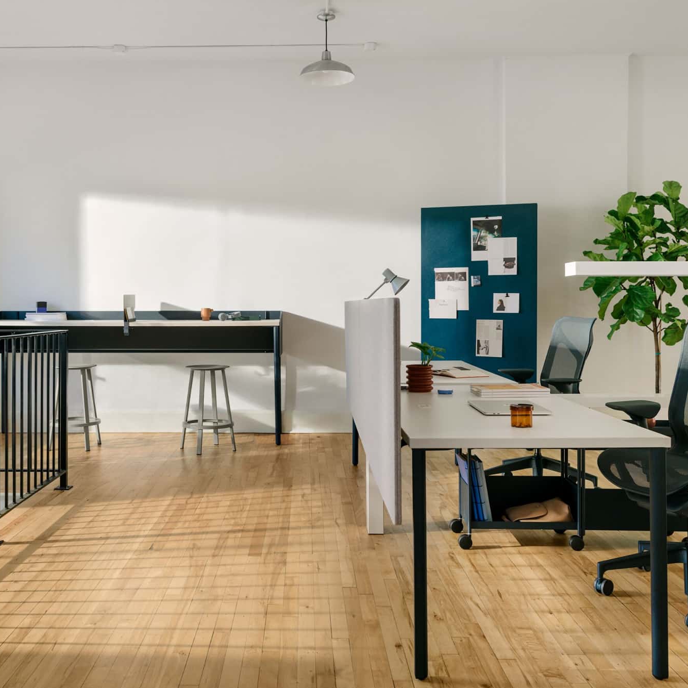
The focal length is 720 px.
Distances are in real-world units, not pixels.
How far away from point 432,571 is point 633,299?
3.14 m

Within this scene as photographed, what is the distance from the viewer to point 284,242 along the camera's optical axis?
5918mm

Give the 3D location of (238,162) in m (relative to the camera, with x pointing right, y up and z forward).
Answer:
(-0.87, 1.50, 5.88)

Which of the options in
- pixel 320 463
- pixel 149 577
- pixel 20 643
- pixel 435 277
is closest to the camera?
pixel 20 643

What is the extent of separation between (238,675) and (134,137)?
15.9 ft

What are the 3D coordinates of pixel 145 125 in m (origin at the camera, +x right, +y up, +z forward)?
(-1.64, 1.80, 5.87)

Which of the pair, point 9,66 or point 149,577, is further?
point 9,66

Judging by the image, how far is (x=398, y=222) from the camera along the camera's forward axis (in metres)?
5.94

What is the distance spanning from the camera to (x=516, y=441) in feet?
6.70

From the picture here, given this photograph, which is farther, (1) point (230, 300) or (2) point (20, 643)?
(1) point (230, 300)

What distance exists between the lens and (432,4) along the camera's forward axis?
4741 millimetres

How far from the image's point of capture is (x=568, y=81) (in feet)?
19.0

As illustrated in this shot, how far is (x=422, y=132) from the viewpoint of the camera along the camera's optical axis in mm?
5909

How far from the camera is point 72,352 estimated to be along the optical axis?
5.66m

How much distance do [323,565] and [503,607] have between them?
755mm

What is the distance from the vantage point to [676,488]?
236 cm

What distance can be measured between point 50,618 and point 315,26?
14.0 ft

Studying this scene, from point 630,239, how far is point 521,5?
1.84 meters

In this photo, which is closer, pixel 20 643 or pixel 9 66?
pixel 20 643

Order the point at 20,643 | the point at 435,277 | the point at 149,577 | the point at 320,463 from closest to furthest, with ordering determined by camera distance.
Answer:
1. the point at 20,643
2. the point at 149,577
3. the point at 320,463
4. the point at 435,277

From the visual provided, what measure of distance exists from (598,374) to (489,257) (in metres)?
1.37

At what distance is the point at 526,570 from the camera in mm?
2902

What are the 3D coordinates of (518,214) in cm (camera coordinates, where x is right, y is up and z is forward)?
(133, 99, 555)
